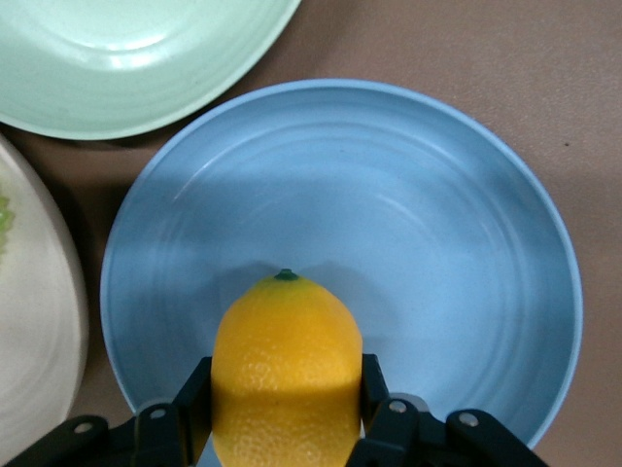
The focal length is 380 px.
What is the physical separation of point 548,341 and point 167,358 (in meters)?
0.162

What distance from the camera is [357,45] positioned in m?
0.152

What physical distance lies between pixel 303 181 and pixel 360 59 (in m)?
0.055

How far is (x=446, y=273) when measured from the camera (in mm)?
157

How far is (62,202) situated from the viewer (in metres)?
0.177

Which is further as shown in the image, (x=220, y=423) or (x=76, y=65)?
(x=76, y=65)

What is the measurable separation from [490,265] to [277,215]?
0.293 ft

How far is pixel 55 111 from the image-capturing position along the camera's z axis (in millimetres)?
146

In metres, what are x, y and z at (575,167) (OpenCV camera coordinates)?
(0.108, -0.028, 0.154)

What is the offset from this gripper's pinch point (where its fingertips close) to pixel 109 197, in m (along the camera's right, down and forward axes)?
(-0.084, -0.077, 0.010)

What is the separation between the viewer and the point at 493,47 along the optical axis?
0.148 metres

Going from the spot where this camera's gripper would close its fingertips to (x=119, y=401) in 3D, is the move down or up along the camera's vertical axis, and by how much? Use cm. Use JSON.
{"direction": "down", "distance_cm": 2.8}

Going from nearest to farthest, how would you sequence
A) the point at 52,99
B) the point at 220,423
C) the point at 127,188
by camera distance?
1. the point at 220,423
2. the point at 52,99
3. the point at 127,188

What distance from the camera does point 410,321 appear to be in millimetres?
163

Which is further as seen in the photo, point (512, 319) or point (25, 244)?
point (25, 244)

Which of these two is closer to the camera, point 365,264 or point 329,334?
point 329,334

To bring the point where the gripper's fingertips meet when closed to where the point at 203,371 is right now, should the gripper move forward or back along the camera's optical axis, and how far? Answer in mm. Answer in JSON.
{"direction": "back", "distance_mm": 22}

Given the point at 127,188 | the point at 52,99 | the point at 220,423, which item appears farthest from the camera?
the point at 127,188

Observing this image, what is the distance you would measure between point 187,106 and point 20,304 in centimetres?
13.3

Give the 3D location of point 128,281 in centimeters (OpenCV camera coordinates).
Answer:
(-7.7, 1.9, 15.6)

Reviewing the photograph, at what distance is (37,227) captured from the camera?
0.556 ft

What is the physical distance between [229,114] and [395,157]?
65 millimetres

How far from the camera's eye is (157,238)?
15.5 cm

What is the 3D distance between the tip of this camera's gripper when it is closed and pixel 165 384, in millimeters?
57

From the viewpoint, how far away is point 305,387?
11.9 cm

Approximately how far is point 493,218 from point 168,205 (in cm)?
12.9

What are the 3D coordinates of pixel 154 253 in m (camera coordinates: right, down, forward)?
(-0.067, 0.008, 0.157)
